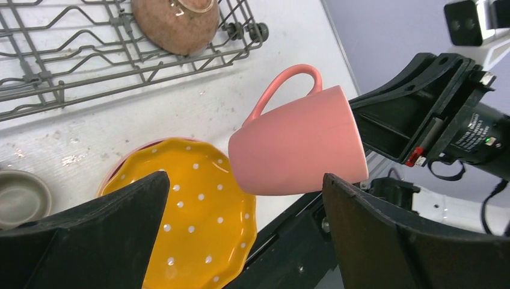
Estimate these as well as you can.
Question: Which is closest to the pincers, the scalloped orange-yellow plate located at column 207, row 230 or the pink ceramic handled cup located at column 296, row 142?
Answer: the pink ceramic handled cup

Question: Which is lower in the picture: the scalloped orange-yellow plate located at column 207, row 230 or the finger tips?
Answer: the scalloped orange-yellow plate located at column 207, row 230

